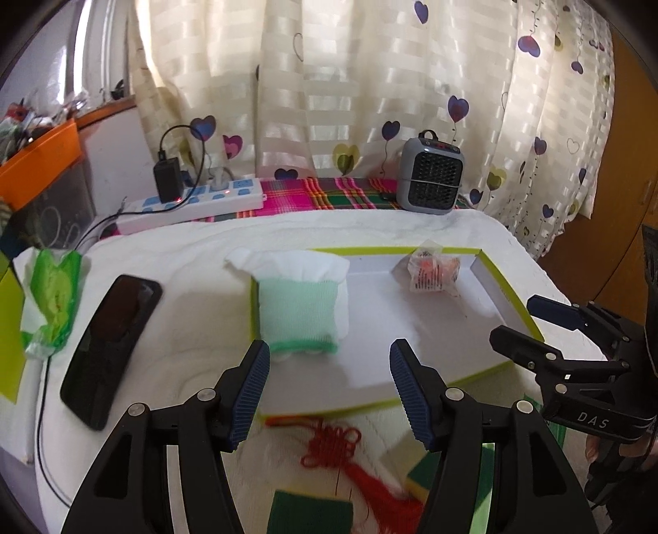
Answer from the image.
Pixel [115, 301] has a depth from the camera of 7.5 in.
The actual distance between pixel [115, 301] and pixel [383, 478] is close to 11.4 in.
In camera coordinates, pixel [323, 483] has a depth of 5.1 in.
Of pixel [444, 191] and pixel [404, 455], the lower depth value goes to pixel [404, 455].
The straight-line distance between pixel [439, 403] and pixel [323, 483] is 4.8 in.
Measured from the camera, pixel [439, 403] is 2.8 in away.
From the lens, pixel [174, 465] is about 4.7 in away.
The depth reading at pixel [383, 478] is 5.3 in.
